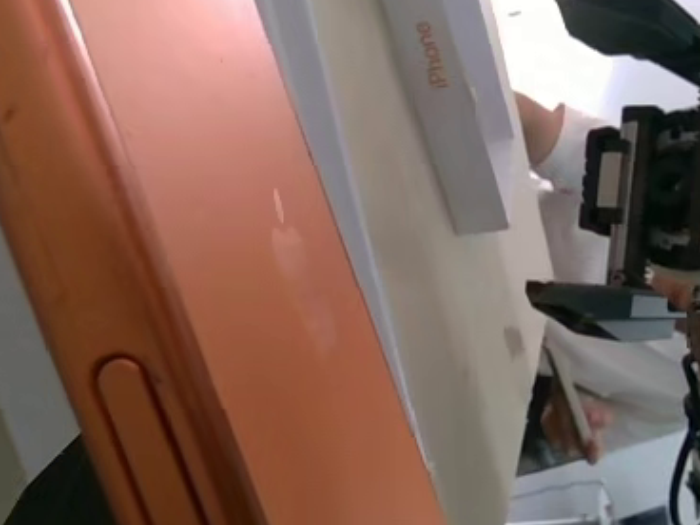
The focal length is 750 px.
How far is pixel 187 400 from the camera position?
5.6cm

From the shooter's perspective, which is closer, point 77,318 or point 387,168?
point 77,318

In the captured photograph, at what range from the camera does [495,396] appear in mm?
402

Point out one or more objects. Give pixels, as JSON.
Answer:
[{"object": "phone", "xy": [185, 238]}]

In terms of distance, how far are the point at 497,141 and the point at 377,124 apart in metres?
0.154

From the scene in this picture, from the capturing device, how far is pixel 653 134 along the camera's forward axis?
0.798 feet

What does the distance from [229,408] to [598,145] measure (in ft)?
0.724

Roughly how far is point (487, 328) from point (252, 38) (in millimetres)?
319

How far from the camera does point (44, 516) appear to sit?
69mm

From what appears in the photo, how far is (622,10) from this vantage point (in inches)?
8.12

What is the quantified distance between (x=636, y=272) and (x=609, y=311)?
43 mm

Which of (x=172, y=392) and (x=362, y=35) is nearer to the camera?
(x=172, y=392)

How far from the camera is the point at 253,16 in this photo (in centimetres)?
12.1

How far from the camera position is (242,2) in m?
0.116

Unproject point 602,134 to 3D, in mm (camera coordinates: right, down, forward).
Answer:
(87, -45, 253)

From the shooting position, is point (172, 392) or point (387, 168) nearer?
point (172, 392)

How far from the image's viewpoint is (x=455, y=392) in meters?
0.324

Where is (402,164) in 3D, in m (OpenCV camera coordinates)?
(0.022, -0.041, 0.314)
